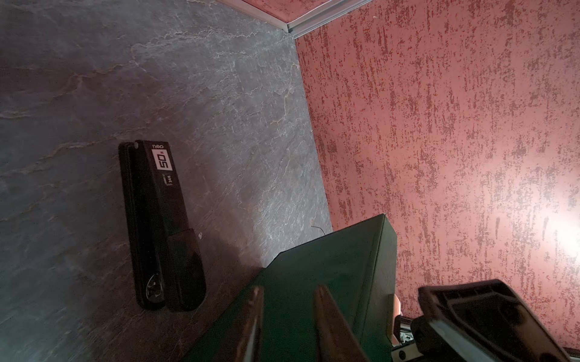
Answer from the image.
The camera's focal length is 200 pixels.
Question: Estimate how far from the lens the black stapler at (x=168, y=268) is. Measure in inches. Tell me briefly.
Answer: The black stapler at (x=168, y=268) sits about 6.7in away.

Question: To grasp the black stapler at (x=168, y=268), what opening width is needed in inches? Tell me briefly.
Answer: About 2.2in.

